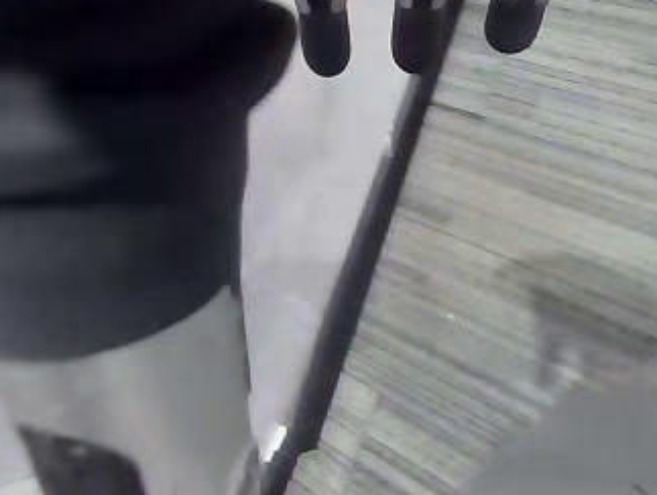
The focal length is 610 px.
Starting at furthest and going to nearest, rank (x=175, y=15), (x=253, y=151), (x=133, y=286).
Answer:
1. (x=253, y=151)
2. (x=133, y=286)
3. (x=175, y=15)

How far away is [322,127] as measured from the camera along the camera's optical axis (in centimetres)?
58.0

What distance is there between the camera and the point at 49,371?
87 mm

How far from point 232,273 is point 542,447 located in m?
0.159

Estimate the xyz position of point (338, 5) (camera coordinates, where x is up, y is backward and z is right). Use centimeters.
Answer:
(6.0, -14.8, 0.2)

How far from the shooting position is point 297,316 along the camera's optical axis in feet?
2.131

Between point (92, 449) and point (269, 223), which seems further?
point (269, 223)

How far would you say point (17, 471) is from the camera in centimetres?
44.5

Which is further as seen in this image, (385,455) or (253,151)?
(385,455)

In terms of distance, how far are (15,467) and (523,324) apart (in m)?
0.474

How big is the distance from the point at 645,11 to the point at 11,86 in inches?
27.78

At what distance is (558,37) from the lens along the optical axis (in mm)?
657

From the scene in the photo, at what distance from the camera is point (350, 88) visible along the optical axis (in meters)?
0.590

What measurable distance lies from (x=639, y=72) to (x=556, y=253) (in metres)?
0.209

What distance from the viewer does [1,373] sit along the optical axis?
3.52 inches

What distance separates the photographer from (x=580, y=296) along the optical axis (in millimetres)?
623

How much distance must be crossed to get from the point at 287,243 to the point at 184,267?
0.516 m

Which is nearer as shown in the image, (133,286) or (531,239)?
(133,286)

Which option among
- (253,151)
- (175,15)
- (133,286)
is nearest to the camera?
(175,15)

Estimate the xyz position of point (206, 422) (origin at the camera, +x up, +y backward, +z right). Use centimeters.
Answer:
(-2.8, -10.5, -2.0)

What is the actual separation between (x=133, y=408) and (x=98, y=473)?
0.52 inches

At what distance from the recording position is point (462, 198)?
2.317ft

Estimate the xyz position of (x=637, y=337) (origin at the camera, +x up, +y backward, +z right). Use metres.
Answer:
(-0.087, -0.593, 0.303)
